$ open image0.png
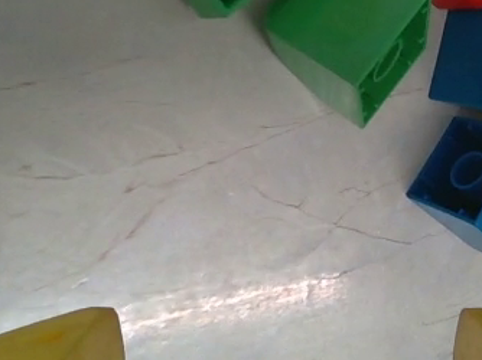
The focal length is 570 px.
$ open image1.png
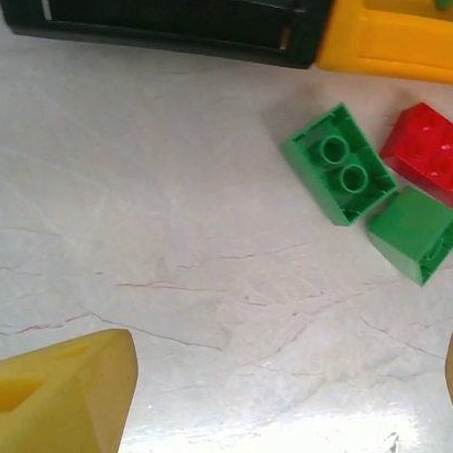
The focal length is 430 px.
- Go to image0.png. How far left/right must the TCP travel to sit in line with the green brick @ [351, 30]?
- right by 0.015 meters
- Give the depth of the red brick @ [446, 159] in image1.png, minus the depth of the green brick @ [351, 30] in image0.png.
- 0.074 meters
